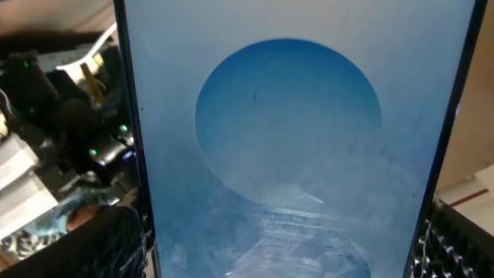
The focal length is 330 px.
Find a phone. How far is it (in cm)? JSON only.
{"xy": [299, 15], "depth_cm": 6.9}
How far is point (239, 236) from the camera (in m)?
0.09
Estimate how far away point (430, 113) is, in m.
0.08
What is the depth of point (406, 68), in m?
0.07
